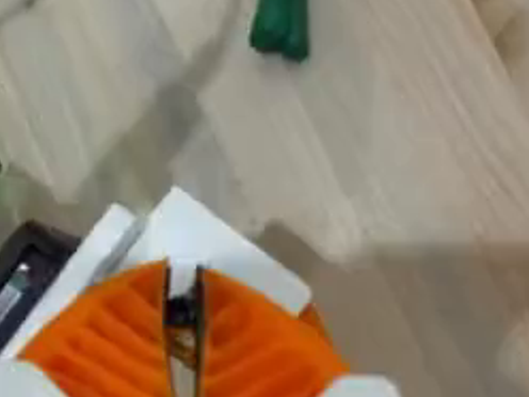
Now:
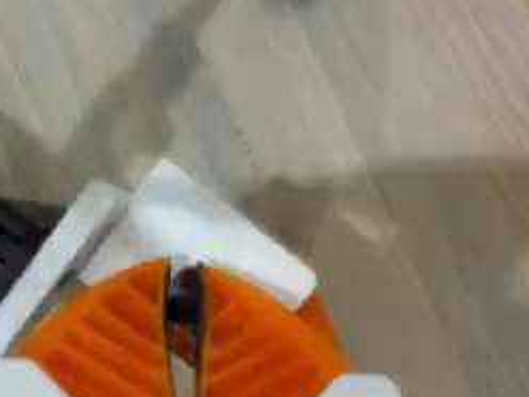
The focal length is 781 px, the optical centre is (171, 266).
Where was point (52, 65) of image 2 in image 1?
[64, 122]
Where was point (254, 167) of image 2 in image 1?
[251, 218]
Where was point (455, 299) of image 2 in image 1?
[439, 338]
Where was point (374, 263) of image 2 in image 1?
[363, 305]
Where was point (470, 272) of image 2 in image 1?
[452, 312]
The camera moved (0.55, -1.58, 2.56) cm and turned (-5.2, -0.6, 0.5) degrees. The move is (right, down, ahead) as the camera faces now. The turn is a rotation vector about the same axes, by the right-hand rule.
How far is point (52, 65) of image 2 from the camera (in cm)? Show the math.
Match in image 1: (64, 122)
Lens distortion: small
Without the rotation = (64, 122) rotated by (5.2, 0.6, -0.5) degrees = (69, 48)
Shift in x = 69 - 52 = 17 px
Pixels from centre = 69 - 171 = -102 px
Depth = (focal length * move right - pixels from centre * move ahead) / shift = (781 * 0.55 - (-102) * 2.56) / 17 = (429.55 - (-261.12)) / 17 = 690.67 / 17 = 40.6 cm
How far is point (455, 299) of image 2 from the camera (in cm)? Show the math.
Match in image 1: (439, 338)
Lens distortion: small
Without the rotation = (439, 338) rotated by (5.2, 0.6, -0.5) degrees = (447, 265)
Shift in y = 265 - 299 = -34 px
Pixels from centre = 265 - 266 = -1 px
Depth = (focal length * move down - pixels from centre * move ahead) / shift = (781 * (-1.58) - (-1) * 2.56) / (-34) = (-1233.98 - (-2.56)) / (-34) = -1231.42 / (-34) = 36.2 cm
